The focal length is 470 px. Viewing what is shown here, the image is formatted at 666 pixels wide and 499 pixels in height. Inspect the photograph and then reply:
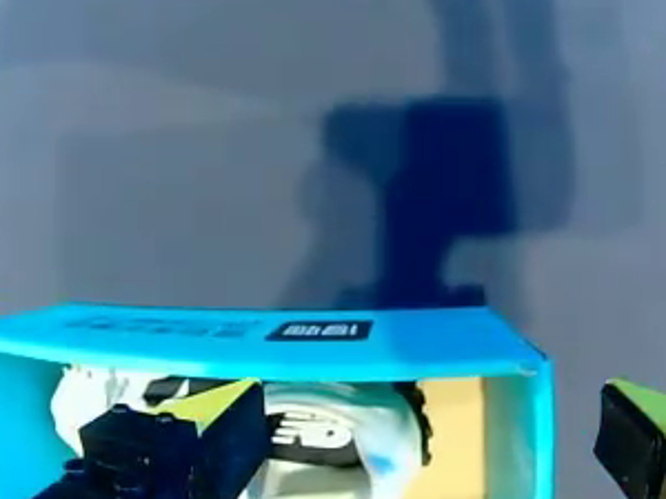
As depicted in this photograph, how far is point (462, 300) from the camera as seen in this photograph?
32.5 cm

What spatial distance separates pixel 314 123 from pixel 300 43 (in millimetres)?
66

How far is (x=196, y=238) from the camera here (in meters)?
0.355

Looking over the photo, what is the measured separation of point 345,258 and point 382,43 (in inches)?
6.44

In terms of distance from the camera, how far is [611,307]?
30.9cm

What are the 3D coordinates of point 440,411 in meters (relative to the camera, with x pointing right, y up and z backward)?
(0.075, -0.121, -0.326)

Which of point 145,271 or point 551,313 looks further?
point 145,271

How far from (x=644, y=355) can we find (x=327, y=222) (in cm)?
27.0

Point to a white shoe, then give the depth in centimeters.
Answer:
(329, 453), 29.4 centimeters

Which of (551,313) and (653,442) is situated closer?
(653,442)

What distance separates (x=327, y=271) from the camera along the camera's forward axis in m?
0.340

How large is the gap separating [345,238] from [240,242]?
0.079 meters

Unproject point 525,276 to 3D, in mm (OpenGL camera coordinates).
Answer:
(137, -21, -319)

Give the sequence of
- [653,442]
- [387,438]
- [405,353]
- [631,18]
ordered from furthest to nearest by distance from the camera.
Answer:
[631,18] > [387,438] > [405,353] > [653,442]

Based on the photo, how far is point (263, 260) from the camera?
347mm

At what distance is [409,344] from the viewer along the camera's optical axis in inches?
9.04

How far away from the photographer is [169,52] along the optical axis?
14.04 inches

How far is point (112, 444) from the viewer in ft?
0.250
